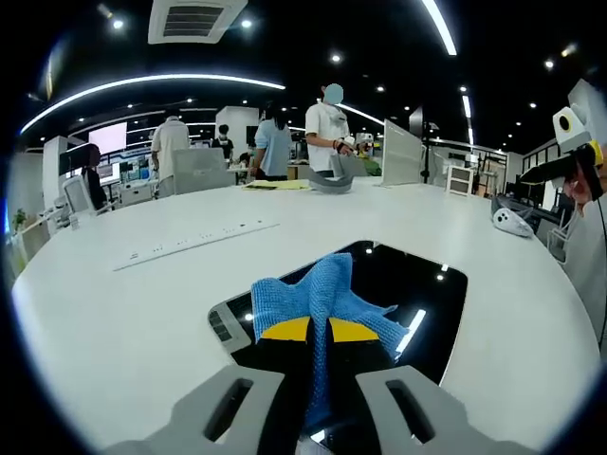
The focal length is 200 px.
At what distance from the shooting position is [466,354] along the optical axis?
92mm

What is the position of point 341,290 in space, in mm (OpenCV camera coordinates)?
(20, 43, 145)

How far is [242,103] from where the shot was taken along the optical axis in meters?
4.58

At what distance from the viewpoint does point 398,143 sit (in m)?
1.03

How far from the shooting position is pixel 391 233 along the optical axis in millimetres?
323

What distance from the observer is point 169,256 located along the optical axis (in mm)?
216

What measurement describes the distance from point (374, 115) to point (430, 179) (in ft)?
14.89

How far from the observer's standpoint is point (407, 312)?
5.53 inches

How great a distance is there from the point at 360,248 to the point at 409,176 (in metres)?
1.25

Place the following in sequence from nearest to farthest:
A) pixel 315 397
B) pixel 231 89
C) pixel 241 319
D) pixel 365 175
pixel 315 397
pixel 241 319
pixel 365 175
pixel 231 89

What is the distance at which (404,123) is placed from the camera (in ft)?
16.63

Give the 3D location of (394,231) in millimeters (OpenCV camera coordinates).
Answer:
(138, -1, 331)

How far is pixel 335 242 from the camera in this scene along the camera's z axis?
0.28m

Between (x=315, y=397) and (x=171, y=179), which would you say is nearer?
(x=315, y=397)

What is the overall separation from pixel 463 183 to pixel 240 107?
583.2 cm

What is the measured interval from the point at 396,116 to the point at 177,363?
6708 mm

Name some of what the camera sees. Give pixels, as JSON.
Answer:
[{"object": "single mirror", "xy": [417, 294]}]

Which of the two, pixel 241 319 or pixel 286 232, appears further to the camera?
pixel 286 232
